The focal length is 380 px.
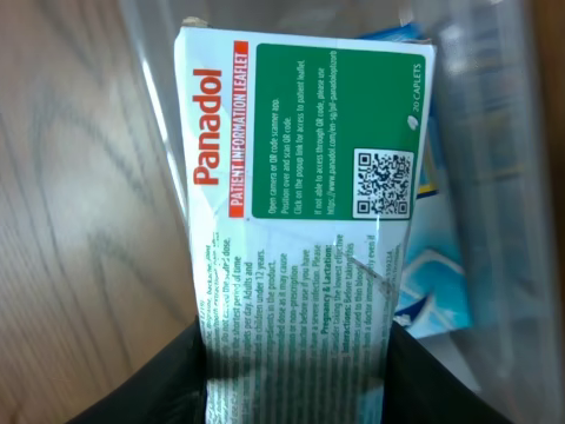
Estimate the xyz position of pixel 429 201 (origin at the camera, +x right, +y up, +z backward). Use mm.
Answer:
(78, 5, -200)

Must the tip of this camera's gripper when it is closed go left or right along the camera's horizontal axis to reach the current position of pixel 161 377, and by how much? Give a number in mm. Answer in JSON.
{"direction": "left", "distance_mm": 23}

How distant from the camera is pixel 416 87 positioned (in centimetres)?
7.3

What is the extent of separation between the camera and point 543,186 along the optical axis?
0.227 meters

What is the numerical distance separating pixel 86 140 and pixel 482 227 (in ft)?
0.848

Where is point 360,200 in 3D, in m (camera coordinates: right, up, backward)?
(0.016, 0.002, -0.075)

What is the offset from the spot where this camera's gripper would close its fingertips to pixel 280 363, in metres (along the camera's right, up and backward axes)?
(-0.003, 0.002, 0.014)

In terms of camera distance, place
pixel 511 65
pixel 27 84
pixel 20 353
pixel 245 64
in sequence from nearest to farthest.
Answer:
pixel 245 64 → pixel 511 65 → pixel 27 84 → pixel 20 353

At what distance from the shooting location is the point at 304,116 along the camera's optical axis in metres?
0.073

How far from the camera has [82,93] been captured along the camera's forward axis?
243 millimetres

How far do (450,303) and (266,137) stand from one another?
0.180 meters

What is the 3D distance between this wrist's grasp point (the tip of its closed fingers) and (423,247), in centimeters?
13.3

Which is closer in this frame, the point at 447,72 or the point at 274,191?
the point at 274,191

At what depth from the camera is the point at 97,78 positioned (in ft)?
0.790

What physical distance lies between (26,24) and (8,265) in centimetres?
16.2

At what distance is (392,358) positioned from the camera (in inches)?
3.12

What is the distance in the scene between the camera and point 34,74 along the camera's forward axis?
24.4 cm

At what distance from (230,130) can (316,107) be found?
0.055ft

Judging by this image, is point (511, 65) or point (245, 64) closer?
point (245, 64)

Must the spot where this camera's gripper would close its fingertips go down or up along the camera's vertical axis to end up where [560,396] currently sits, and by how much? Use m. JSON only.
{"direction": "down", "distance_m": 0.092}

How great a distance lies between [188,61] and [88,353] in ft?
0.909

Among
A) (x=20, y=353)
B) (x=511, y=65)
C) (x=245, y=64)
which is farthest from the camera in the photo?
(x=20, y=353)

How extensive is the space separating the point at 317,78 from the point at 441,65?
18.1 centimetres

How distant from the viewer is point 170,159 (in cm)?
24.7

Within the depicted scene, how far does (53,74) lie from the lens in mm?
243

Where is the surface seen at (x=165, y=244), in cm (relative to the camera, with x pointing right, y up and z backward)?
(-7.8, -2.2, -25.8)

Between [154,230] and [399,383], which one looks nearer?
[399,383]
